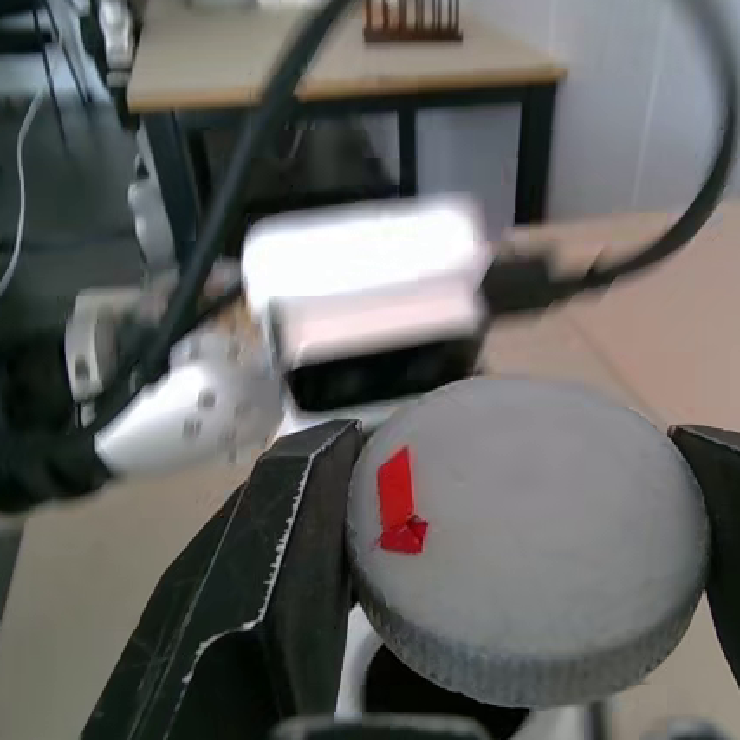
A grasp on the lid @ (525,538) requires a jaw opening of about 4.5 centimetres.
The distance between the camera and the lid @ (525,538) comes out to 8.3 centimetres.
